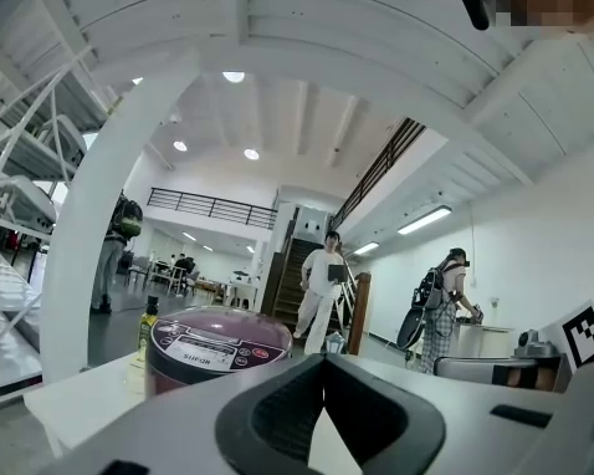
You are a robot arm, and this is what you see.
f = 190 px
estimated 3D distance, the spot at pixel column 285, row 317 to the spot at pixel column 296, row 123: 6.26 m
the cooker at pixel column 214, row 346 depth: 0.24 m
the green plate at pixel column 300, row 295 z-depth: Not in this picture
